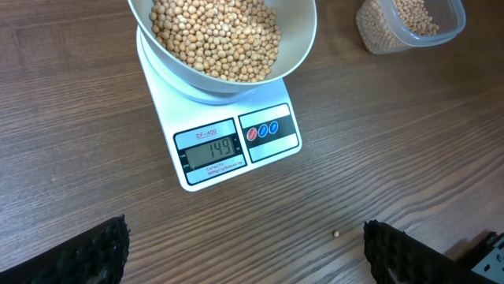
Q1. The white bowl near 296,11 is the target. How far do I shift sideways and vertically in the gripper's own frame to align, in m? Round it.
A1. Right 0.04 metres, up 0.08 metres

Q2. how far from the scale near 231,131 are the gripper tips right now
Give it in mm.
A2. 190 millimetres

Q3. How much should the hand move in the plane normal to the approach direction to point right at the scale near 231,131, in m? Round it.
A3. Left 0.02 metres, down 0.04 metres

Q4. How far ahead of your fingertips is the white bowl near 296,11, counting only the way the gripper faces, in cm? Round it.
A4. 22 centimetres

